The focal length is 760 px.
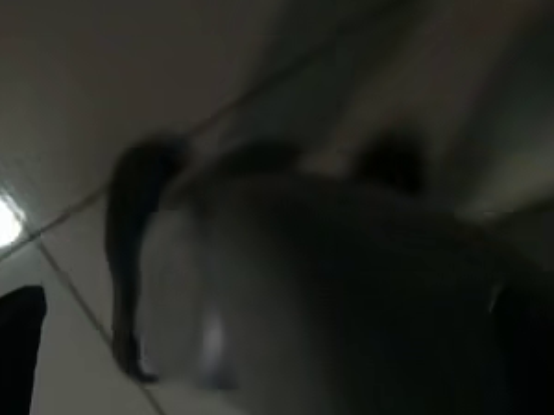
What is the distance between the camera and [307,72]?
1.918 ft

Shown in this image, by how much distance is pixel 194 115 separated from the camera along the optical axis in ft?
1.871

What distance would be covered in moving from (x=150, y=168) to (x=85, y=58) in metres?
0.093

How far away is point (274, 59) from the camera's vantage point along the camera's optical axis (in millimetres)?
575

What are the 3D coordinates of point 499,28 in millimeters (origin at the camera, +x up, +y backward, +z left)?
(145, -628, -179)

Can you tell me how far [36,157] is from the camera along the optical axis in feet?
1.801

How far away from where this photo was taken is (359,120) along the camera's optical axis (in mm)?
603

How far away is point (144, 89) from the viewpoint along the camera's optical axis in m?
0.557

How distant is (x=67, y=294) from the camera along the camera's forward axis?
580mm

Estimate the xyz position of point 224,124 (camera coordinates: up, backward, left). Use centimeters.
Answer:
(6.3, -57.6, 4.1)

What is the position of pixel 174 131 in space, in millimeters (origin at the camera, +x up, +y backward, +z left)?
(57, -569, 79)

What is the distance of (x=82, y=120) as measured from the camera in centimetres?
55.1

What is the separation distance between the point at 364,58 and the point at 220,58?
4.53 inches

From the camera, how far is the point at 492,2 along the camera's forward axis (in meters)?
0.621
